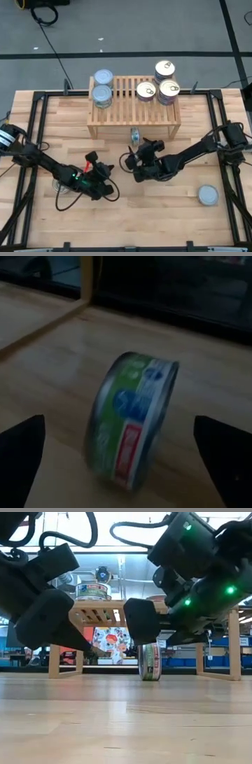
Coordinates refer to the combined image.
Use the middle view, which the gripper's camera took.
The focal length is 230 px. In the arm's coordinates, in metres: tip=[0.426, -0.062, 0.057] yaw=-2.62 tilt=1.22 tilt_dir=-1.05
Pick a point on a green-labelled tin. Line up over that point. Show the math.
Green-labelled tin: pixel (129, 418)
Going straight down, the gripper lands at: (119, 435)
Gap right in the image ~ 0.005 m
Gap up in the image ~ 0.005 m
Image right, in the arm's axes = (cos(yaw), sin(yaw)) = (cos(-2.62), sin(-2.62)) = (-0.867, -0.498)
Image up, in the arm's axes = (-sin(yaw), cos(yaw)) = (0.498, -0.867)
Move = gap right * image right + gap up * image up = 0.005 * (-0.867, -0.498) + 0.005 * (0.498, -0.867) = (-0.002, -0.007) m
Target = tip + move = (0.426, -0.062) + (-0.002, -0.007) = (0.424, -0.069) m
Length of the move = sqrt((-0.002)**2 + (-0.007)**2) = 0.007 m
Lined up to begin with (within 0.02 m)? 0.007 < 0.02, so yes
